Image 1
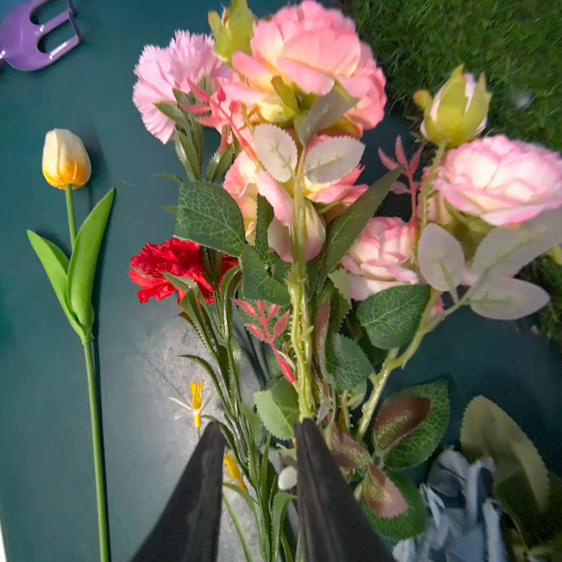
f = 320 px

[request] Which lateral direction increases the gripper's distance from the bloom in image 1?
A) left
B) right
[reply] B
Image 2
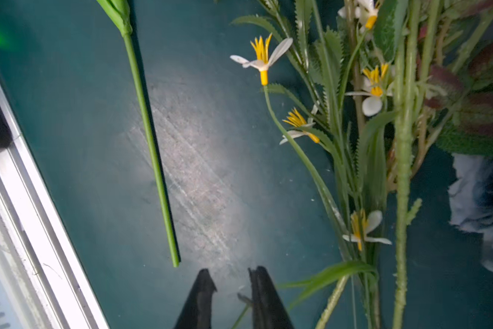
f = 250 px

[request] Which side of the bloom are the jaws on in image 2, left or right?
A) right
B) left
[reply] B
